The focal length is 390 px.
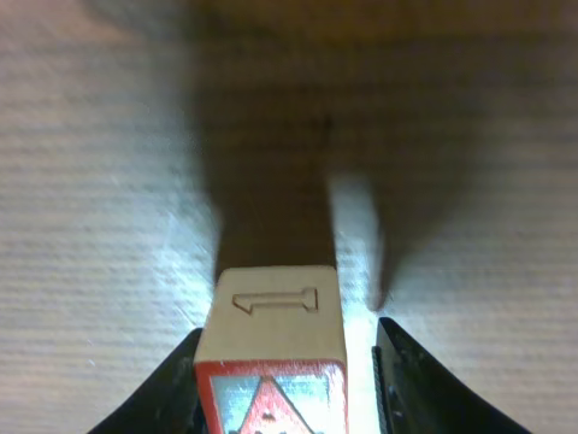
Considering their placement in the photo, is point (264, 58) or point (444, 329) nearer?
point (264, 58)

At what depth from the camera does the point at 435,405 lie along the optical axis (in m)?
0.062

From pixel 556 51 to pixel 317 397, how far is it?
0.082 m

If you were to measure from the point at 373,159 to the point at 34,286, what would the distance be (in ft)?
0.314

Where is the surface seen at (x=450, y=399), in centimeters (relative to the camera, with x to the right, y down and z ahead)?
(2.5, 2.8, 6.1)

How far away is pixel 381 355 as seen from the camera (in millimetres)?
95

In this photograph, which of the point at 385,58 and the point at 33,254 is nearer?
the point at 385,58

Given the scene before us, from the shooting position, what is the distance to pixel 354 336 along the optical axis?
0.108 meters

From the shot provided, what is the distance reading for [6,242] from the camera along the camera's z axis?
99mm

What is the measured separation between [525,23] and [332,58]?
0.036 meters

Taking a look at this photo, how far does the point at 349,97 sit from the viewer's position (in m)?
0.079

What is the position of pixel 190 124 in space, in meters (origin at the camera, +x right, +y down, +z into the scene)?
(-0.021, -0.020, 0.083)

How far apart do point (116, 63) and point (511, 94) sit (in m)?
0.079

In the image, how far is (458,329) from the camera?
10.5 cm

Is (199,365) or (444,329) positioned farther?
(444,329)

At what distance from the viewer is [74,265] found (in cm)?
10.1

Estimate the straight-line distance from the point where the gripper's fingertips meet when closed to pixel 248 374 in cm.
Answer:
1.7

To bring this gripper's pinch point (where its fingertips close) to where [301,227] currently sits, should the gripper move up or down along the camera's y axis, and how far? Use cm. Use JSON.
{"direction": "up", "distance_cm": 3.2}

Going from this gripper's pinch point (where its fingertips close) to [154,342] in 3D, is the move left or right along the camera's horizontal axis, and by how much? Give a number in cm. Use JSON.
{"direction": "left", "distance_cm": 3.7}

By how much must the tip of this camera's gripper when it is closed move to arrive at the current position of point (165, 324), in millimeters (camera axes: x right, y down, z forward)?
(-33, -4, 14)

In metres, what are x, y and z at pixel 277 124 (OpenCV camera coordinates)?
(-0.002, -0.019, 0.082)

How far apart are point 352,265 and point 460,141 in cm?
3.8

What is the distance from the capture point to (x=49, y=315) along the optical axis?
110 mm

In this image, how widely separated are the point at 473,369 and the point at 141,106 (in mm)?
111

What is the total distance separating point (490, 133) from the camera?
0.081 meters
